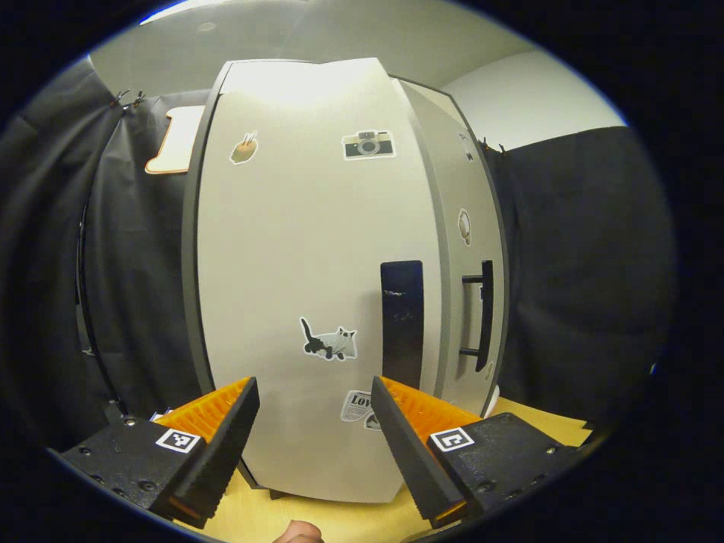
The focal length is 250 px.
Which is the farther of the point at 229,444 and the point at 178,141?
the point at 178,141

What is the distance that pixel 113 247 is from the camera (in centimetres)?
37.1

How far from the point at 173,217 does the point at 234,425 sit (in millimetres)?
607

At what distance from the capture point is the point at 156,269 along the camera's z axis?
444mm

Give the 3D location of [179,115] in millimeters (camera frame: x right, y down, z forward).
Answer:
(-509, -555, 424)

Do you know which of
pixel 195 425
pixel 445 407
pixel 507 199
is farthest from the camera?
pixel 507 199

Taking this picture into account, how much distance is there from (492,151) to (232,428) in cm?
149.9

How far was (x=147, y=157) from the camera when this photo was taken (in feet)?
1.314

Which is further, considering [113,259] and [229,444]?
[113,259]

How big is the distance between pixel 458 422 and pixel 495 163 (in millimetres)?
1374

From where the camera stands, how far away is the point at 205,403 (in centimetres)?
8.7

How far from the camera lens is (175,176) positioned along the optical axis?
1.464 ft

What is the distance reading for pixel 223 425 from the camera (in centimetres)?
7.2

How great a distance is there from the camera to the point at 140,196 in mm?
410

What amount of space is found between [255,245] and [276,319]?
0.253 ft

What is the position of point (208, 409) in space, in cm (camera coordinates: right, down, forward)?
(-7.2, 7.9, 8.3)

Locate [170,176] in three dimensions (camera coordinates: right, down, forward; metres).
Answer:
(-0.485, -0.297, 0.440)

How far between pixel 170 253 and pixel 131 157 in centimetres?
38.6

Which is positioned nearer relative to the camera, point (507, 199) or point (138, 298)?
point (138, 298)

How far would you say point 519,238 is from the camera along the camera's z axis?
1.008m

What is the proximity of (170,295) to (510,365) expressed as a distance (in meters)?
1.391

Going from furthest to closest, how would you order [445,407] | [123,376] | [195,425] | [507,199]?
[507,199], [123,376], [445,407], [195,425]

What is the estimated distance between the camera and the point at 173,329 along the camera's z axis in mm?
461
